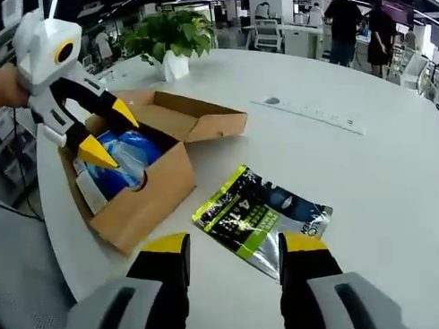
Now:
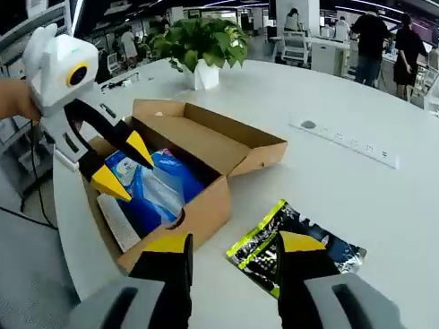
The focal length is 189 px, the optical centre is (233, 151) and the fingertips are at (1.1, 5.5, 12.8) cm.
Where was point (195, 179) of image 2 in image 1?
[157, 150]
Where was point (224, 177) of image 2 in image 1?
[181, 143]
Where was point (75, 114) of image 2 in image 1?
[60, 93]
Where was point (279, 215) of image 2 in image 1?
[242, 180]
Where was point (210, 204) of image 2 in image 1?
[170, 169]
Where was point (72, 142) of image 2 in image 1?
[59, 116]
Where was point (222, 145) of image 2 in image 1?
[186, 123]
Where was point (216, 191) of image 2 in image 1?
[175, 156]
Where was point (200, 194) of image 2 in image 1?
[159, 159]
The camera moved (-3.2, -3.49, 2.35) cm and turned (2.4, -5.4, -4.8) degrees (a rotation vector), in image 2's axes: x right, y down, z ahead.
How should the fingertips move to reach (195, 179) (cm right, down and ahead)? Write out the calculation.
Same point in image 1: (157, 150)
Lens distortion: small
Corrected for the turn = (157, 150) rotated by (-2.4, 5.4, 4.8) degrees = (177, 152)
Parallax in y = 152 - 179 = -27 px
Pixels from centre = 152 - 151 = 1 px
Depth = (focal length * move down - pixels from centre * move ahead) / parallax = (189 * (-3.49) - 1 * 2.35) / (-27) = (-659.61 - 2.35) / (-27) = -661.96 / (-27) = 24.5 cm
Right of the camera = (x - centre x) * depth / focal length = (195 - 233) * 24.5 / 189 = -4.9 cm
Down from the camera = (y - centre y) * depth / focal length = (179 - 151) * 24.5 / 189 = 3.6 cm
Offset = (right, down, depth) - fingertips = (-4.9, 3.6, 24.5) - (1.1, 5.5, 12.8) = (-6.0, -1.9, 11.7) cm
Between the fingers? no
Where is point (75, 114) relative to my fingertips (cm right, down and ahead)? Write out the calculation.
Same point in image 1: (60, 93)
Lens distortion: too large to triangulate
Estimated depth ≈ 15.9 cm
Right of the camera ≈ -18.2 cm
Down from the camera ≈ -4.3 cm
Offset = (right, down, depth) - fingertips = (-18.2, -4.3, 15.9) - (1.1, 5.5, 12.8) = (-19.3, -9.8, 3.1) cm
Between the fingers? no
